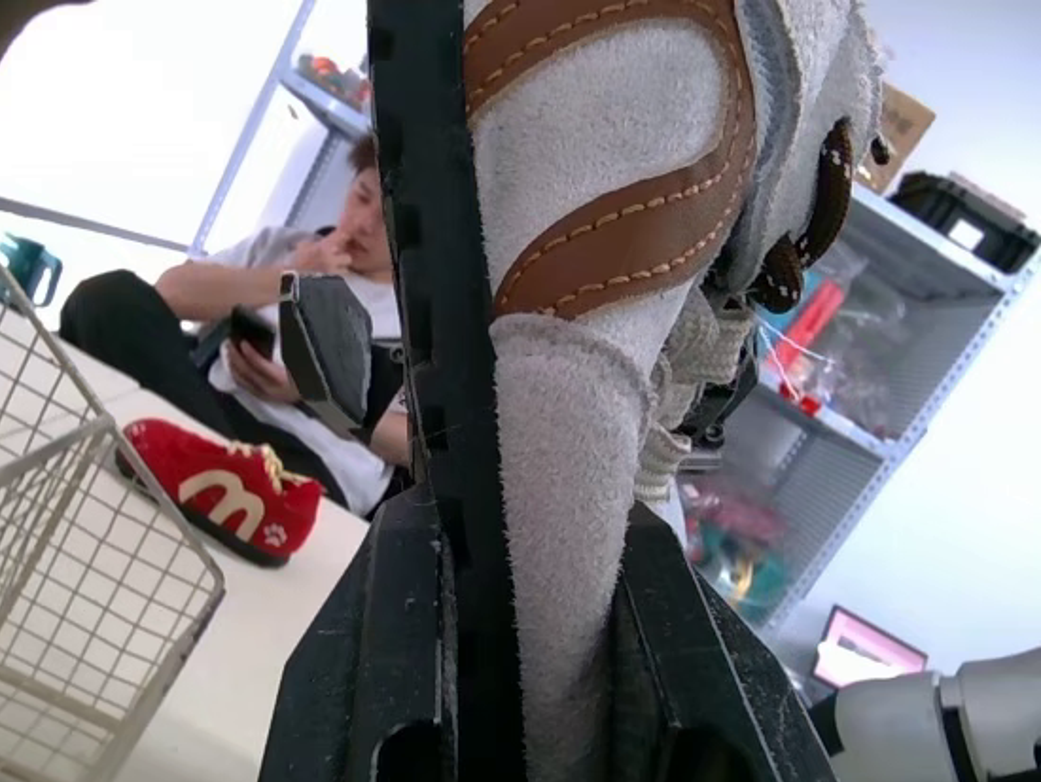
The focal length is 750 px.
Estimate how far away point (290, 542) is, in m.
0.55
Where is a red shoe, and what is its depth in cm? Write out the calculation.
Location: (235, 491)
Edges: (135, 422), (307, 536)
Span in the image = sqrt((307 - 135)**2 + (536 - 422)**2) = 206 px
Actual span ~ 14.9 cm
Distance = focal length * actual span / span in the image = 750 * 14.9 / 206 = 54.2 cm
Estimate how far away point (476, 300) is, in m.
0.08
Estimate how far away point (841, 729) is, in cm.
31.2
